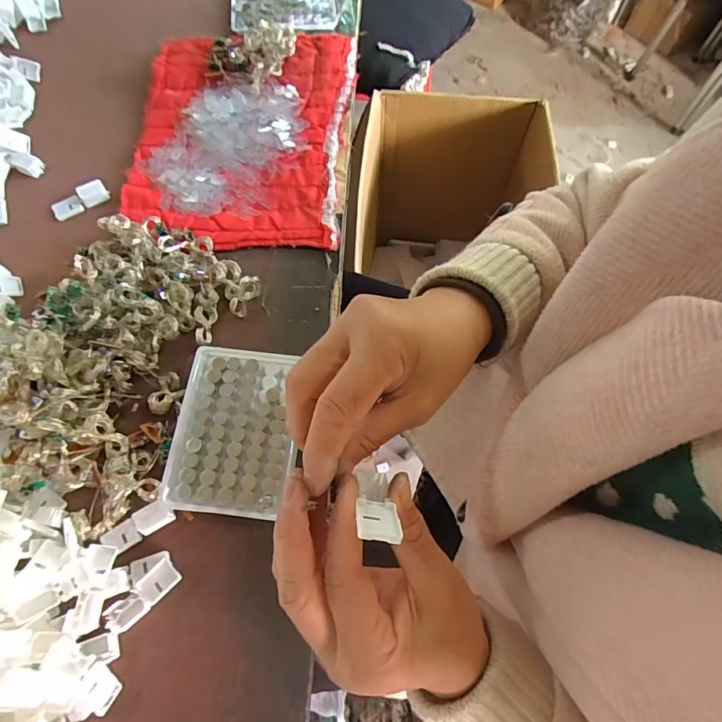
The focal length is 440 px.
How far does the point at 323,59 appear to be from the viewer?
528 millimetres

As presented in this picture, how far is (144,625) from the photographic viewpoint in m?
0.312

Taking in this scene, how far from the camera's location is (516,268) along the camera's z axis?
0.277 meters

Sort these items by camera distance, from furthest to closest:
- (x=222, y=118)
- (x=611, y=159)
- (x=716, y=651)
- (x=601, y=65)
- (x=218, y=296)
(x=601, y=65)
(x=611, y=159)
(x=222, y=118)
(x=218, y=296)
(x=716, y=651)

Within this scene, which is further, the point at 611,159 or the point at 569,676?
the point at 611,159

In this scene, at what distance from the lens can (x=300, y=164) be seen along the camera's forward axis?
18.50 inches

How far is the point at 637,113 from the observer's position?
153.1 cm

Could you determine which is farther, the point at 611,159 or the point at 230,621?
the point at 611,159

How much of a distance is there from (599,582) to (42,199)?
573 millimetres

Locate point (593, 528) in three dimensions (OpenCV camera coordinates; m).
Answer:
(0.119, 0.086, 0.221)

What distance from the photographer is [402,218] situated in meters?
1.125

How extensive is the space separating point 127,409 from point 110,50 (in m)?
0.489

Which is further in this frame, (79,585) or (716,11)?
(716,11)

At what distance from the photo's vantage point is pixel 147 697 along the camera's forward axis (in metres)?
0.297

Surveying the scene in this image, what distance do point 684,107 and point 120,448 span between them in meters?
1.981

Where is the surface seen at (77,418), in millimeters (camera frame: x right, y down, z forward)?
(-224, 46, 349)

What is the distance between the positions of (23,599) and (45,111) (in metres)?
0.508

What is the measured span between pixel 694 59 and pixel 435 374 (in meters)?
2.111

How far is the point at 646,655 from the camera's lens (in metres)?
0.186

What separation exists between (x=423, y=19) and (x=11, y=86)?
74.2cm

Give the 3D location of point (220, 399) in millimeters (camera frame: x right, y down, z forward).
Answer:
(-113, 32, 355)

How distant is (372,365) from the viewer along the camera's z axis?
200 mm

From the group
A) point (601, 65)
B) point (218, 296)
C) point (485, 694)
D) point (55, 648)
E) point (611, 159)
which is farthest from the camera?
point (601, 65)
